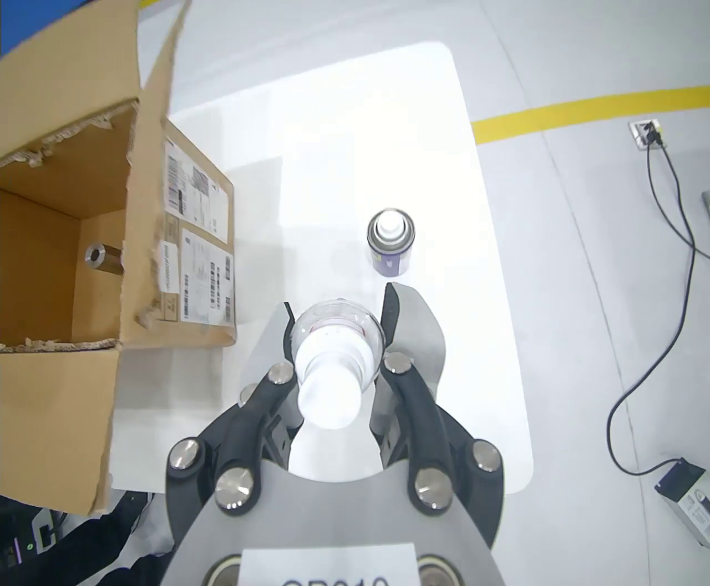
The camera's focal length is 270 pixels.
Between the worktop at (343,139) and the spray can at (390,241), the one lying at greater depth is the worktop.
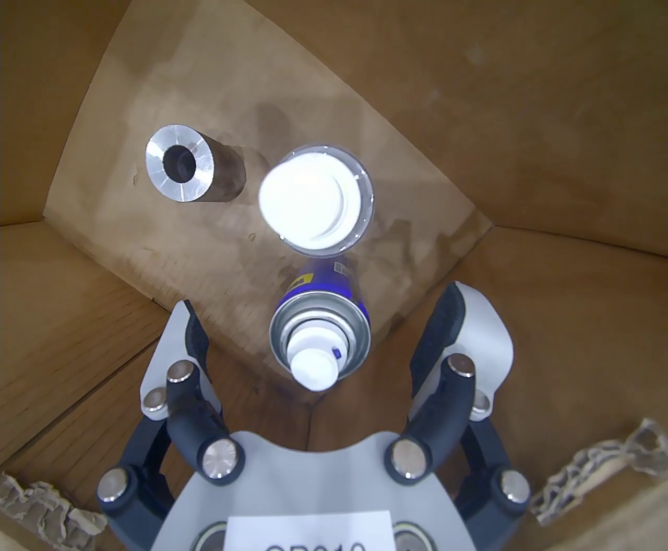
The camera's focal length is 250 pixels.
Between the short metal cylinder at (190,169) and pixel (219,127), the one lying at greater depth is pixel (219,127).
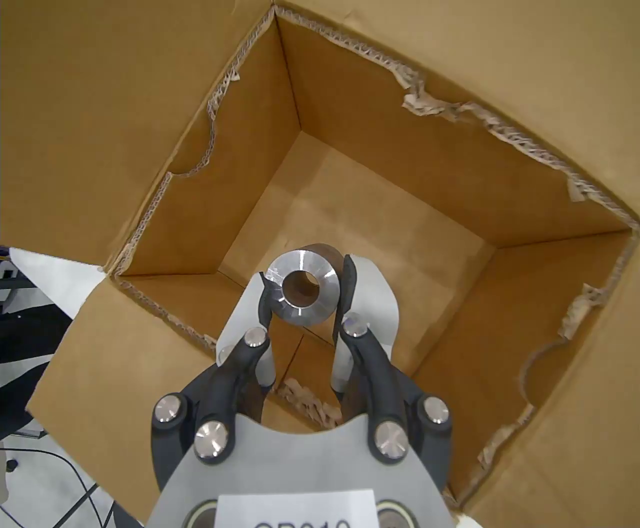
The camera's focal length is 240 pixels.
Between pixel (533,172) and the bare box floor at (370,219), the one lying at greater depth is the bare box floor at (370,219).
